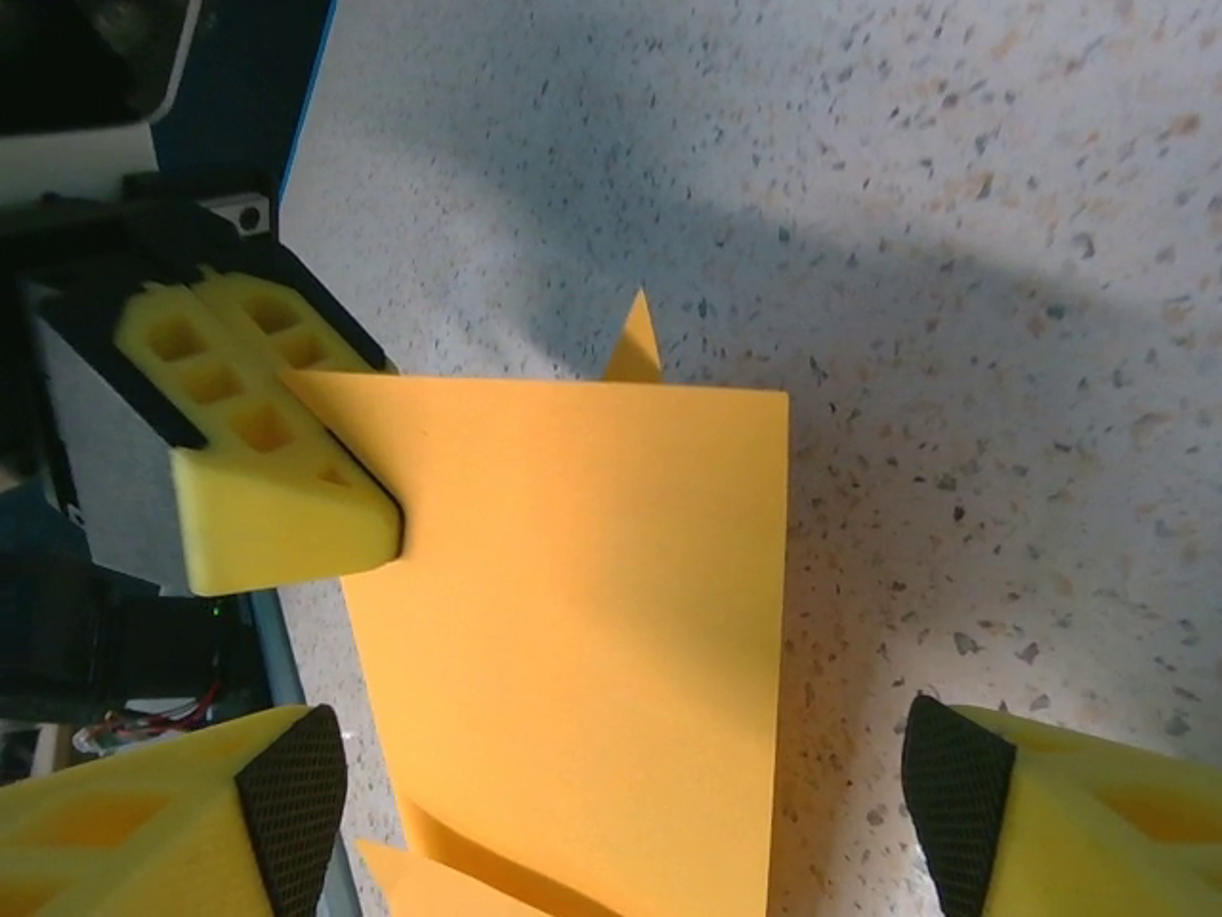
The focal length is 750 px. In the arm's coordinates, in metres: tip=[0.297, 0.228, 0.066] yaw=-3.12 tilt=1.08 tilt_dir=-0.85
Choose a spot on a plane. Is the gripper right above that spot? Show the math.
Plane: at (592, 631)
Where the gripper would land: (769, 733)
Gap right in the image ≈ -0.025 m
Gap up in the image ≈ 0.016 m
Image right, in the arm's axes = (cos(yaw), sin(yaw)) = (cos(-3.12), sin(-3.12)) = (-1.000, -0.022)
Image up, in the arm's axes = (-sin(yaw), cos(yaw)) = (0.022, -1.000)
Move = gap right * image right + gap up * image up = -0.025 * (-1.000, -0.022) + 0.016 * (0.022, -1.000) = (0.025, -0.015) m
Goal = tip + move = (0.297, 0.228) + (0.025, -0.015) = (0.322, 0.213) m
Length of the move = sqrt(0.025^2 + (-0.015)^2) = 0.029 m
Lined up (within 0.02 m)? 0.029 >= 0.02, so no
